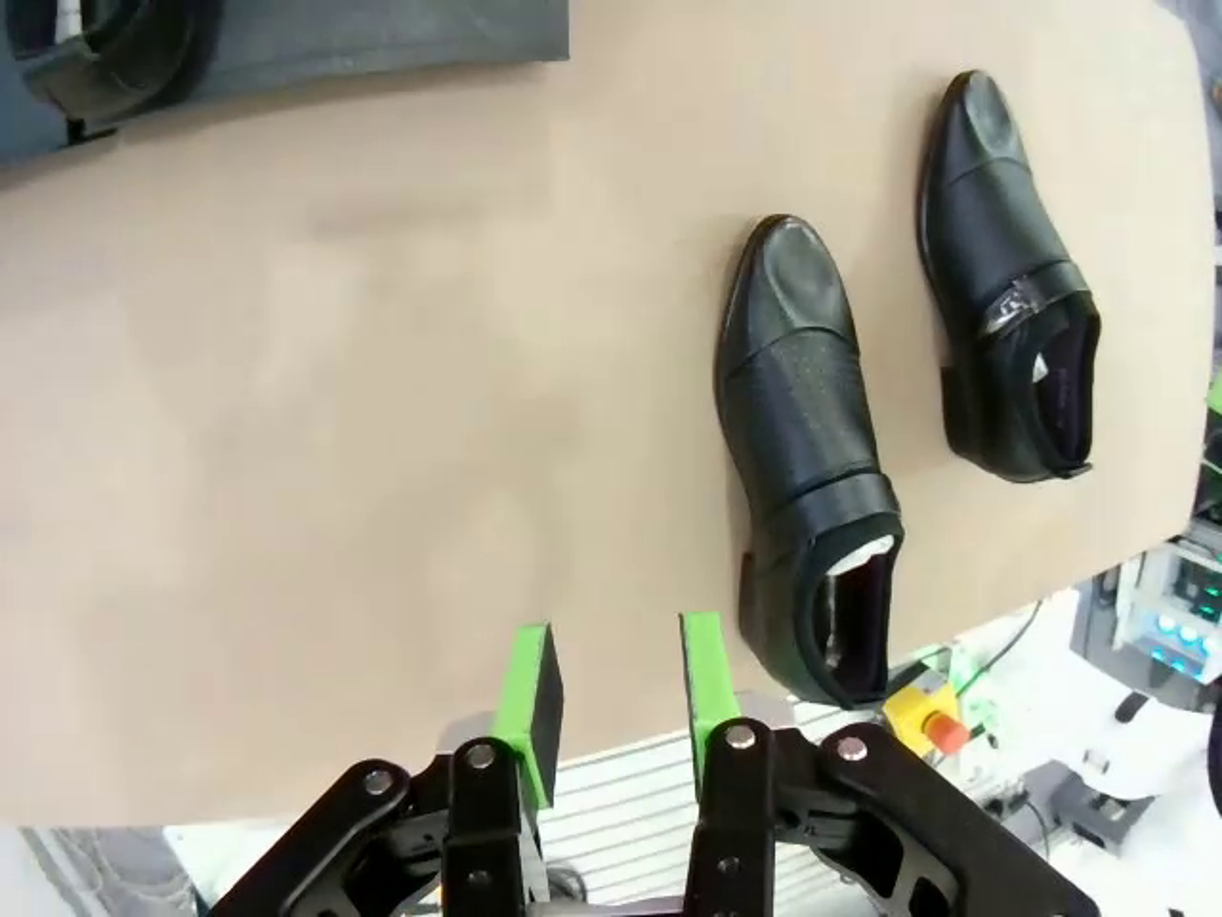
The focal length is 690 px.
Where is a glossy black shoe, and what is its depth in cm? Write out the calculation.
Location: (791, 390)
Opposite edges: (737, 469), (877, 454)
Span in pixels = √((877 - 737)² + (469 - 454)²) = 141 px
True span ≈ 7.6 cm
Depth = focal length · true span / span in pixels = 690 · 7.6 / 141 = 37.2 cm
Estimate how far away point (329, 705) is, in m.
0.363
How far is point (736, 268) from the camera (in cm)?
37.1
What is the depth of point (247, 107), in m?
0.271
